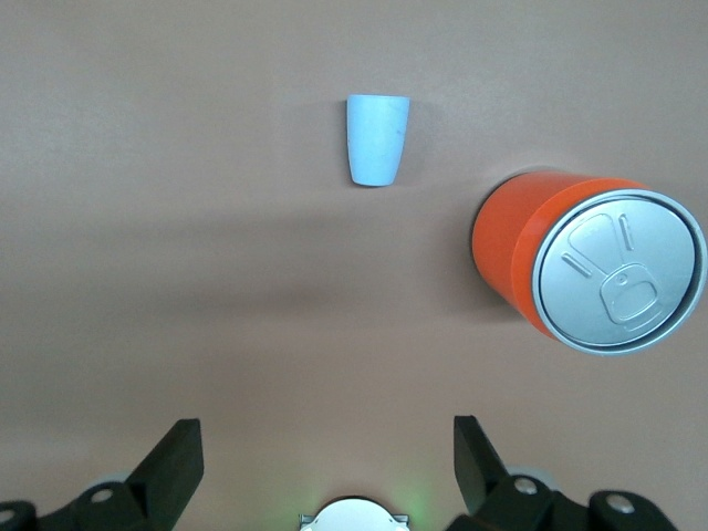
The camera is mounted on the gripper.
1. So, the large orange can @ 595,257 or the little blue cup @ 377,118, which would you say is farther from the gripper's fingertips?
the little blue cup
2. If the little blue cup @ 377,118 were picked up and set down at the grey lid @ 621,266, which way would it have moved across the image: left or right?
right
